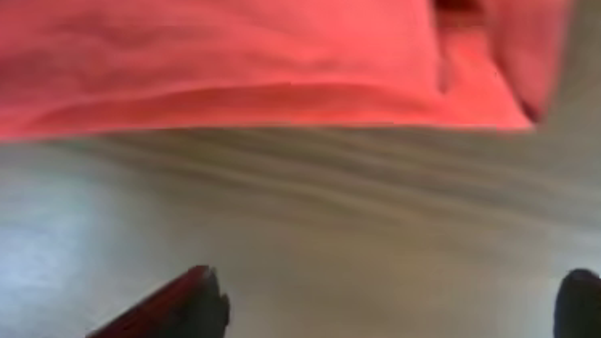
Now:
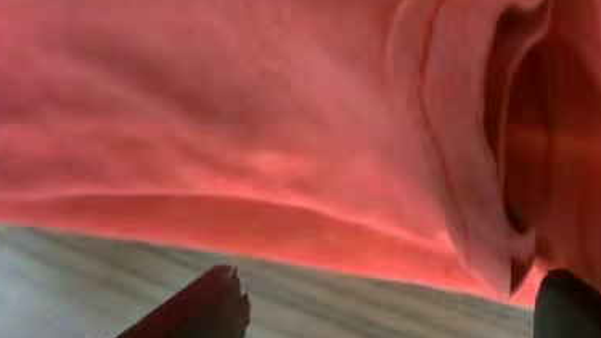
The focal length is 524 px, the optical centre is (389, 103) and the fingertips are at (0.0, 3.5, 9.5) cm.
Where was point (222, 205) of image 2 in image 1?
[269, 91]
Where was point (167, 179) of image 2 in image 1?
[237, 76]
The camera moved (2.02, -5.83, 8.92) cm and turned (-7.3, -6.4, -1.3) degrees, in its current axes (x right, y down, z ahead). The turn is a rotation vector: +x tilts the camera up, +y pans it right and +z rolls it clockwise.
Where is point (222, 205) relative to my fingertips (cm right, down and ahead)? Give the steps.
Match in image 1: (269, 91)
Lens distortion: small
Corrected for the turn = (269, 91) rotated by (7.3, 6.4, 1.3) degrees = (329, 22)
Parallax in y = 22 − 205 = -183 px
Pixels from centre = 22 − 103 = -81 px
Depth = (focal length × move down − pixels from centre × move ahead) ÷ parallax = (524 × (-5.83) − (-81) × 8.92) ÷ (-183) = (-3054.92 − (-722.52)) ÷ (-183) = -2332.4 ÷ (-183) = 12.7 cm
Right of the camera = (x − centre x) × depth ÷ focal length = (222 − 389) × 12.7 ÷ 524 = -4.0 cm
Down from the camera = (y − centre y) × depth ÷ focal length = (205 − 103) × 12.7 ÷ 524 = 2.5 cm
From the fingertips = (right, down, depth) − fingertips = (-4.0, 2.5, 12.7) − (0.0, 3.5, 9.5) = (-4.0, -1.0, 3.2) cm
Between the fingers? no
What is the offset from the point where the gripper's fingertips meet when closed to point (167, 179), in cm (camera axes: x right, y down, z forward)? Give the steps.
Match in image 1: (237, 76)
Lens distortion: small
Corrected for the turn = (237, 76) rotated by (7.3, 6.4, 1.3) degrees = (298, 7)
Parallax in y = 7 − 179 = -172 px
Pixels from centre = 7 − 103 = -96 px
Depth = (focal length × move down − pixels from centre × move ahead) ÷ parallax = (524 × (-5.83) − (-96) × 8.92) ÷ (-172) = (-3054.92 − (-856.32)) ÷ (-172) = -2198.6 ÷ (-172) = 12.8 cm
Right of the camera = (x − centre x) × depth ÷ focal length = (167 − 389) × 12.8 ÷ 524 = -5.4 cm
Down from the camera = (y − centre y) × depth ÷ focal length = (179 − 103) × 12.8 ÷ 524 = 1.9 cm
From the fingertips = (right, down, depth) − fingertips = (-5.4, 1.9, 12.8) − (0.0, 3.5, 9.5) = (-5.4, -1.6, 3.3) cm
Between the fingers? no
